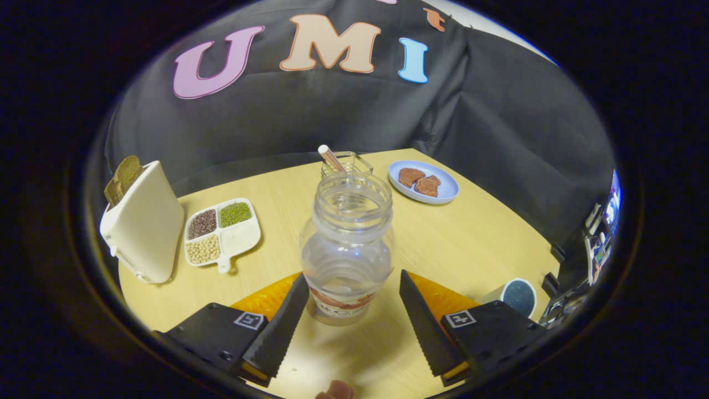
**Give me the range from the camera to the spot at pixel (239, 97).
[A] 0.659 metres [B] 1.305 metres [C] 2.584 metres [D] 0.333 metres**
D

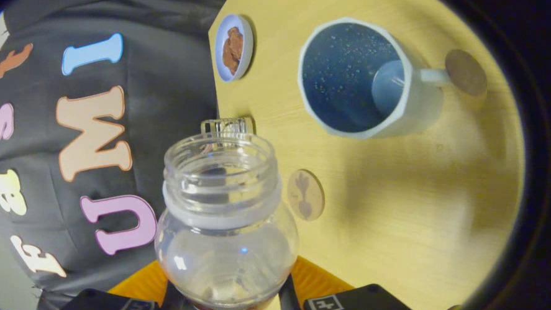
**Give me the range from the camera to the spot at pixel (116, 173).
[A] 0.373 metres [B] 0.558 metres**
B

